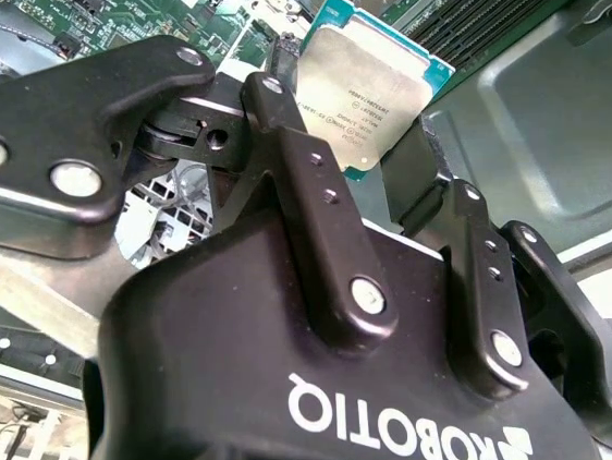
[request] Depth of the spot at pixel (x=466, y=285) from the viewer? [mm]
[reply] 79 mm
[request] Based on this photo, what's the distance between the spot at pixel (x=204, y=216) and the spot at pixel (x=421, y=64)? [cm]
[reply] 25.9 cm
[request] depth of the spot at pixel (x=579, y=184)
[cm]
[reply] 17.9 cm
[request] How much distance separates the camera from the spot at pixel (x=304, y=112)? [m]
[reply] 0.133 m
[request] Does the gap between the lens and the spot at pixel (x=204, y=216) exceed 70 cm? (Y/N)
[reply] N
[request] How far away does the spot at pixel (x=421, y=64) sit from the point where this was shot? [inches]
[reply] 5.1 in
